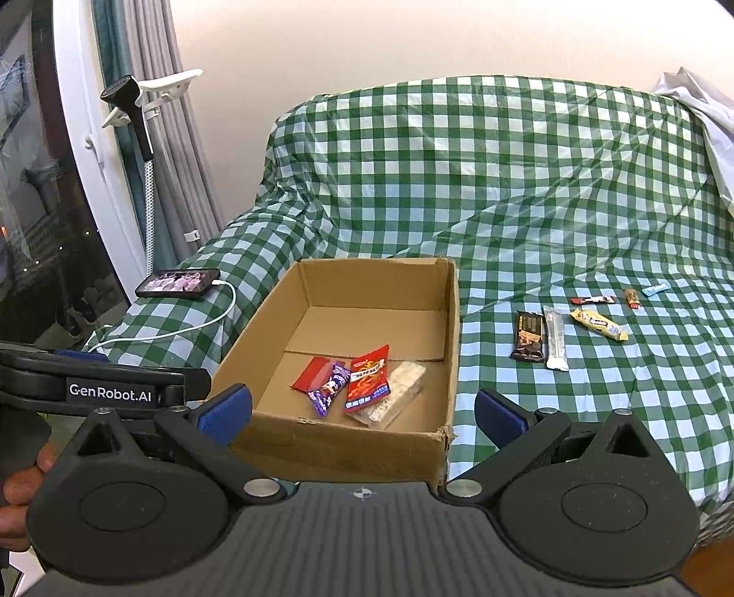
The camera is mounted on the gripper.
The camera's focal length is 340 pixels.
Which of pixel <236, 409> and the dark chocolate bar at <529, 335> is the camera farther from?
The dark chocolate bar at <529, 335>, by depth.
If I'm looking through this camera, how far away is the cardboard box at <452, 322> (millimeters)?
About 436 millimeters.
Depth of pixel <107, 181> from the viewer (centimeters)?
I'd estimate 89 centimeters.
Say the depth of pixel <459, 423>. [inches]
Roughly 17 inches from the viewpoint.
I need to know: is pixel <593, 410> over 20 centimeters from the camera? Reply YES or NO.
YES
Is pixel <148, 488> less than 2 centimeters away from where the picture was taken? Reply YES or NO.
NO
